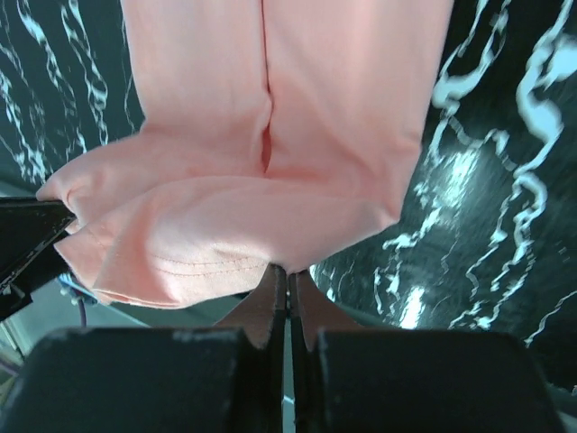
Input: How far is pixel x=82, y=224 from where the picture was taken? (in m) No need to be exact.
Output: 0.21 m
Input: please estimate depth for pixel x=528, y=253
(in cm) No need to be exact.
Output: 21 cm
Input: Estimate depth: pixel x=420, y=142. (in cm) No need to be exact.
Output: 20 cm
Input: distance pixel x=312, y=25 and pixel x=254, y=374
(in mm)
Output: 199 mm
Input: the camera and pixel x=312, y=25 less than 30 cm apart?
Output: Yes
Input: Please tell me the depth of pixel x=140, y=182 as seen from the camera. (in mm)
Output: 217 mm
